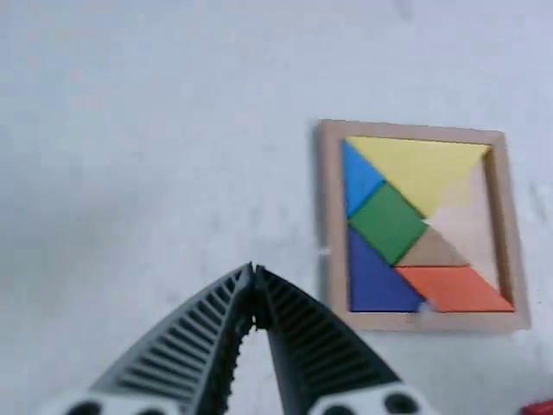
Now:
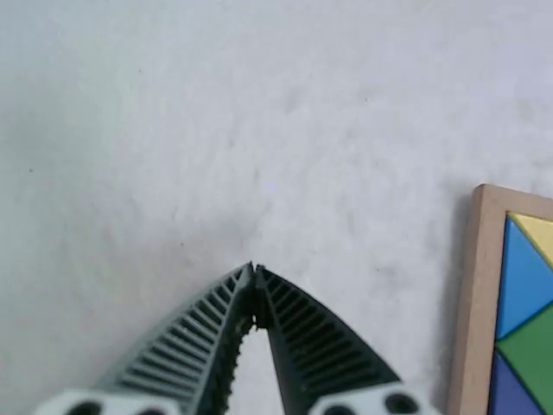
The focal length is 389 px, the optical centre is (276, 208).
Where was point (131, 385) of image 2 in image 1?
on the gripper
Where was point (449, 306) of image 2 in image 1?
hidden
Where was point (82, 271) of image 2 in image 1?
out of view
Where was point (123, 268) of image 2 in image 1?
out of view
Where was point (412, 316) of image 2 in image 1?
hidden
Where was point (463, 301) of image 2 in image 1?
hidden
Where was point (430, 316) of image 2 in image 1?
hidden
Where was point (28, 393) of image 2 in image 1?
out of view
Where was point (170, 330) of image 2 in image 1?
on the gripper
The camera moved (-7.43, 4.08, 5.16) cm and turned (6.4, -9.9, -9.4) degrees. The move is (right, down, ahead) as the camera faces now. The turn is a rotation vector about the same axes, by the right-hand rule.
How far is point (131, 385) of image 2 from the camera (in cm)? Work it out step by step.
Match in image 1: it moves with the camera, so can't triangulate
Estimated depth ≈ 8.0 cm
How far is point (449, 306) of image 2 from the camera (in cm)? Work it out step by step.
Match in image 1: hidden, so can't triangulate
Estimated depth ≈ 15.2 cm
